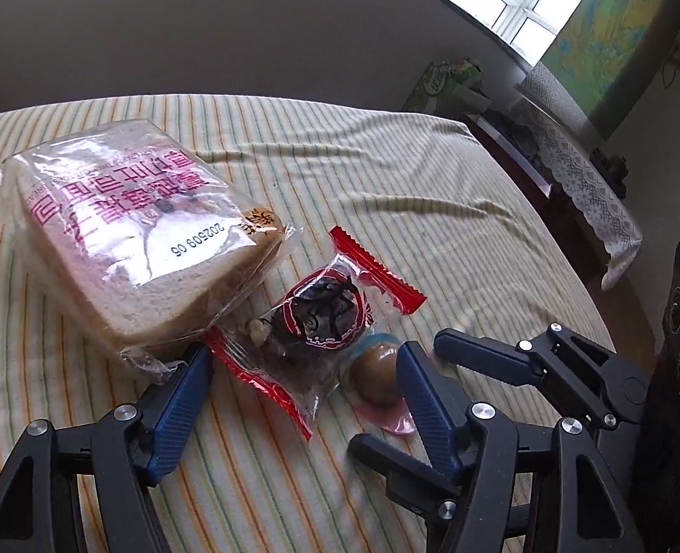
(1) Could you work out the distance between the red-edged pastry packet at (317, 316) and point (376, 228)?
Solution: 99mm.
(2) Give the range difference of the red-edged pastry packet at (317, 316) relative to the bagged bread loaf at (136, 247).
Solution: 31mm.
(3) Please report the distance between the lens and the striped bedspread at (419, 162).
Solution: 278mm.
